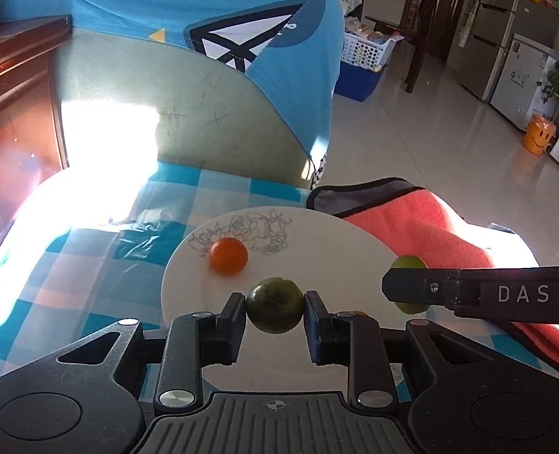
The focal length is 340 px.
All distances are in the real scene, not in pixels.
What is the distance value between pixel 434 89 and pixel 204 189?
2614mm

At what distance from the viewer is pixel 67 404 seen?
0.052m

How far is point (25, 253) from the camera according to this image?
0.794 ft

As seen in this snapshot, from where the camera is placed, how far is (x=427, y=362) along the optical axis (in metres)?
0.073

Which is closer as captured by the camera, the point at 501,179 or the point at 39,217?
the point at 39,217

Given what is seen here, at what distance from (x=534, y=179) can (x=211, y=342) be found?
6.757ft

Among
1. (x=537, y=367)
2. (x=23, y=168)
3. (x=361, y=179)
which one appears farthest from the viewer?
(x=361, y=179)

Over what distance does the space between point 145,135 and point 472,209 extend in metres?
1.154

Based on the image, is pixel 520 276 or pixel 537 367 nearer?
pixel 520 276

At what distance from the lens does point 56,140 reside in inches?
12.84

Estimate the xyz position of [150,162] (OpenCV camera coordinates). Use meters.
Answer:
(-0.148, -0.074, 0.367)

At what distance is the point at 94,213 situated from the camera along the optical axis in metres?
0.297

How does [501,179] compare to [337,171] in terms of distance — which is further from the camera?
[501,179]

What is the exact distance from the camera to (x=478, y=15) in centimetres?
243.2

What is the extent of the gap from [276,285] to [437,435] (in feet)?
0.337

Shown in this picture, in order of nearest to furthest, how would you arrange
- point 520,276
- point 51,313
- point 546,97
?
point 520,276
point 51,313
point 546,97

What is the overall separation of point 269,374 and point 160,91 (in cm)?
28.9

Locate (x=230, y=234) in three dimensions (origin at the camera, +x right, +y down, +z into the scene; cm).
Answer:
(-4.3, 0.6, 29.8)

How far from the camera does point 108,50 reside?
11.30 inches

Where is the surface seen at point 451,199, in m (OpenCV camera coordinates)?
(0.632, -0.098, 1.131)

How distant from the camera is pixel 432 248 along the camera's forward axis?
1.004 ft

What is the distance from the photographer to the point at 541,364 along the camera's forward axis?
0.771 feet

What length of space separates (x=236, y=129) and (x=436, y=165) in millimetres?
1206
